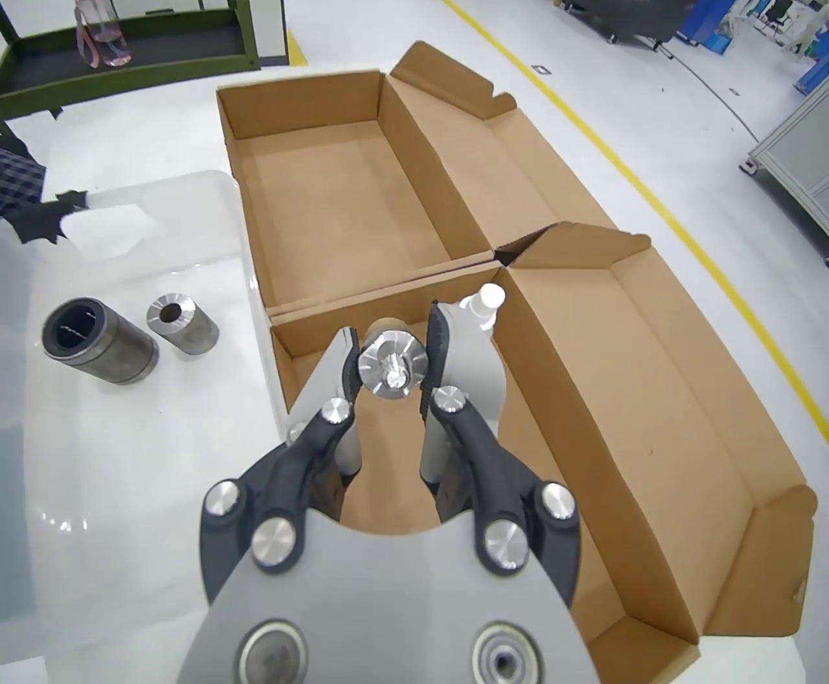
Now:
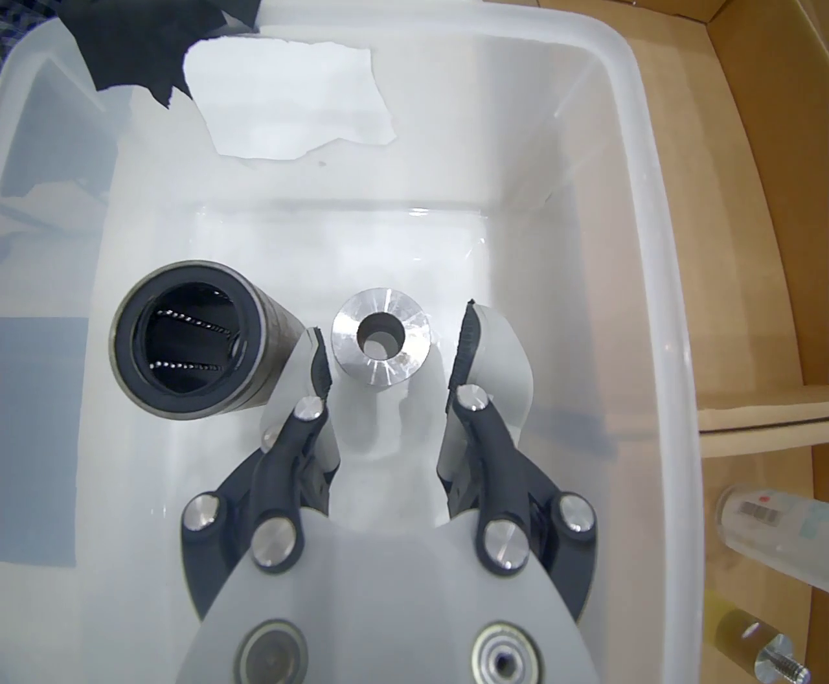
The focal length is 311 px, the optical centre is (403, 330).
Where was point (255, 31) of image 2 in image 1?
[87, 208]
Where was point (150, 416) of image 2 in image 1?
[65, 408]
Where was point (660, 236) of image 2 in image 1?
[243, 234]
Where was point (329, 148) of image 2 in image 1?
[141, 244]
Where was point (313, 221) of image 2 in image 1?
[150, 285]
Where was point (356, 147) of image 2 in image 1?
[154, 240]
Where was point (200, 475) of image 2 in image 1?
[98, 432]
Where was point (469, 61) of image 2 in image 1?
[178, 196]
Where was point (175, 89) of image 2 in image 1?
[58, 236]
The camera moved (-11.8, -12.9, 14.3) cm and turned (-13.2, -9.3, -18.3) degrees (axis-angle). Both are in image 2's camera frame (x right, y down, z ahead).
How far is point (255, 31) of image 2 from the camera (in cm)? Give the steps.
Same point in image 1: (87, 208)
Lens distortion: too large to triangulate
Depth by eye ≈ 8.9 cm
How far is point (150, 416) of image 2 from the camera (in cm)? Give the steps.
Same point in image 1: (65, 408)
Lens distortion: too large to triangulate
Depth by eye ≈ 15.5 cm
